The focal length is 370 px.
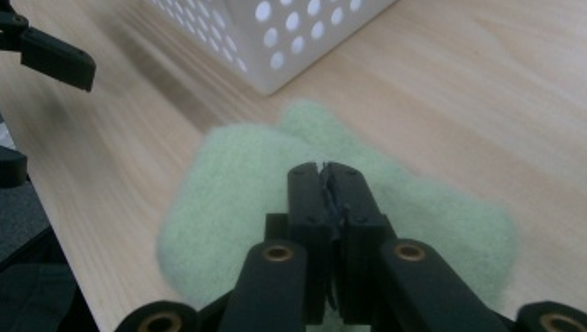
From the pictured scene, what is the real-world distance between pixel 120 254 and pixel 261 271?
0.485 feet

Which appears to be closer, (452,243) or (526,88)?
(452,243)

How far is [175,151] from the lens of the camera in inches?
8.37

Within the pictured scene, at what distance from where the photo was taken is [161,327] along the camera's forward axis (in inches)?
2.22

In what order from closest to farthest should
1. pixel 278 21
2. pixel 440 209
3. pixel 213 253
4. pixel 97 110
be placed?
pixel 213 253, pixel 440 209, pixel 278 21, pixel 97 110

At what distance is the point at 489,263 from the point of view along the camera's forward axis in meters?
0.132

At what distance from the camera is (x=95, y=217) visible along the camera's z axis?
0.655 ft

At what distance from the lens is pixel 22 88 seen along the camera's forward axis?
27.9 cm

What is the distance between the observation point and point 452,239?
0.455 feet

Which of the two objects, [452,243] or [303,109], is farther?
[303,109]

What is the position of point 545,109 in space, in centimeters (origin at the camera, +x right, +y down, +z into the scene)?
(12.1, -2.7, 17.7)

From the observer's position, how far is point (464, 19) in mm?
220

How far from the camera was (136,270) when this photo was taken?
177 mm

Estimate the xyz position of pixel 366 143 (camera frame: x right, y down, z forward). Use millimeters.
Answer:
(37, -12, 188)

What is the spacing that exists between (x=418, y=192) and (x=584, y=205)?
2.55 inches

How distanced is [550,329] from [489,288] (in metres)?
0.077

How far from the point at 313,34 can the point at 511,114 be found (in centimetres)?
10.9

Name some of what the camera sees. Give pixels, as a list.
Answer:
- green cloth [225,200]
